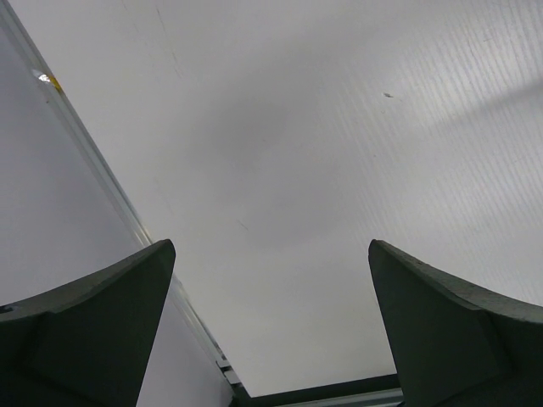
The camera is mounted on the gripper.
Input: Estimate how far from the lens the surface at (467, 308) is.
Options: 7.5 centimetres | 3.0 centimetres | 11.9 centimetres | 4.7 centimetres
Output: 7.5 centimetres
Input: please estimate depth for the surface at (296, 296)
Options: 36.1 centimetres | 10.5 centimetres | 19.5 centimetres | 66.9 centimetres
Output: 36.1 centimetres
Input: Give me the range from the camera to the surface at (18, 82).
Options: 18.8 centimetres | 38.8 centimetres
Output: 38.8 centimetres
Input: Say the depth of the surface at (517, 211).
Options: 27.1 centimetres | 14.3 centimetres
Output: 27.1 centimetres
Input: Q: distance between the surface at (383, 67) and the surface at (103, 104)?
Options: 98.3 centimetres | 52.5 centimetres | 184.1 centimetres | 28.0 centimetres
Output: 28.0 centimetres
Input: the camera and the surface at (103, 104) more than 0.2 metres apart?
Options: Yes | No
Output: Yes
